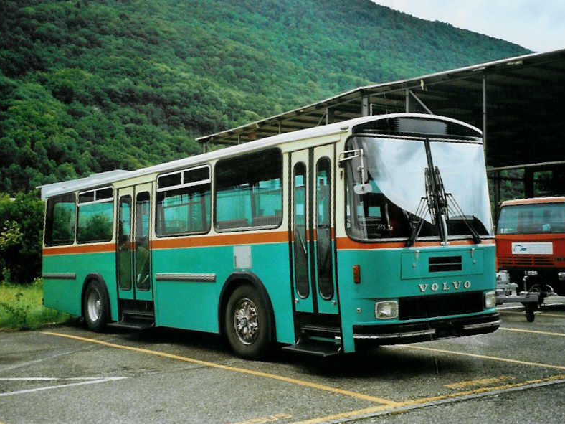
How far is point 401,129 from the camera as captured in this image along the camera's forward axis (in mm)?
7951

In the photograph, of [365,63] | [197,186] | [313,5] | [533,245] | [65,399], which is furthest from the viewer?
[365,63]

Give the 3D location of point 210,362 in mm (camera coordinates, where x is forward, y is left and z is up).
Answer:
(9015, 874, -1826)

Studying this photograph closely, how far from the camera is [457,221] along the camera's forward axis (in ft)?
26.4

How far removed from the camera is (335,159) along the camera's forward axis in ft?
25.9

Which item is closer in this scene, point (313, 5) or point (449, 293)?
point (449, 293)

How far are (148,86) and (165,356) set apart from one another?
27830 mm

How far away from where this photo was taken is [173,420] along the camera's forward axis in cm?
594

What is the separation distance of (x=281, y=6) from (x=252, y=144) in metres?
15.8

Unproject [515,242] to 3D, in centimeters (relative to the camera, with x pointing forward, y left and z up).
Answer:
(1513, -472, -63)

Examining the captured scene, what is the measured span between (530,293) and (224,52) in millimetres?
18816

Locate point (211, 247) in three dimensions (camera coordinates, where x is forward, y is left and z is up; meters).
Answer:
(9.80, 0.93, -0.47)

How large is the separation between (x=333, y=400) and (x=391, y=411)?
679 mm

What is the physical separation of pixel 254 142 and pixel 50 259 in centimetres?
730

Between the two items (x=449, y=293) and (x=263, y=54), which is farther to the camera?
(x=263, y=54)

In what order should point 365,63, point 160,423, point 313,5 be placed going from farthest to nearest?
point 365,63
point 313,5
point 160,423

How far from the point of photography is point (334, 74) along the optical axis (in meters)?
28.9

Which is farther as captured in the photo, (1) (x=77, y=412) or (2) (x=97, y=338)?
(2) (x=97, y=338)

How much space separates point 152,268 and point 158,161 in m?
20.8

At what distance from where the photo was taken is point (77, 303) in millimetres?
13650

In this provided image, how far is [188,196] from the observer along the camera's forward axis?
10.5 metres

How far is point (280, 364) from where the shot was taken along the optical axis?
28.6 ft

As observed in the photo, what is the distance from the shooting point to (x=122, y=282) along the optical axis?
12.2 metres
